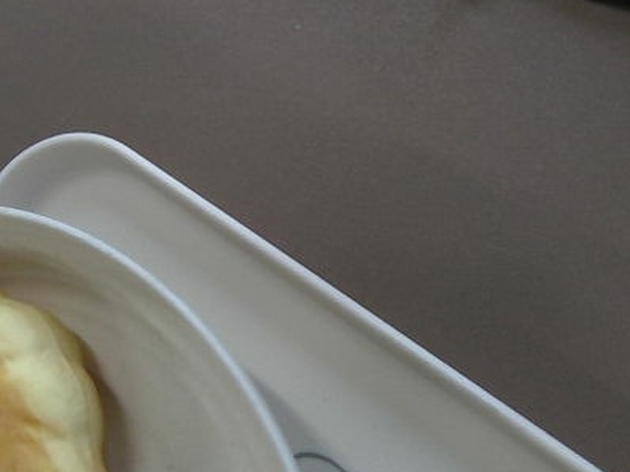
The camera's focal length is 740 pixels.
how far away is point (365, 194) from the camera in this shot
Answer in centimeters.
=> 20 cm.
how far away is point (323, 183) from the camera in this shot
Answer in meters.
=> 0.21 m.
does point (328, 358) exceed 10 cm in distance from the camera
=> Yes.
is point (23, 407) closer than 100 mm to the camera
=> No.
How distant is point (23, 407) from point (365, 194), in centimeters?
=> 10 cm.
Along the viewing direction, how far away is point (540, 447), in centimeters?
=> 18 cm.
